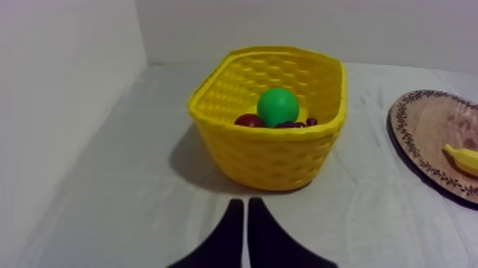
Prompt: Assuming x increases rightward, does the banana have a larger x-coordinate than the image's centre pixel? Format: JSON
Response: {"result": "yes"}

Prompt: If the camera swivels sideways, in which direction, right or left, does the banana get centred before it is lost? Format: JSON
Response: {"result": "right"}

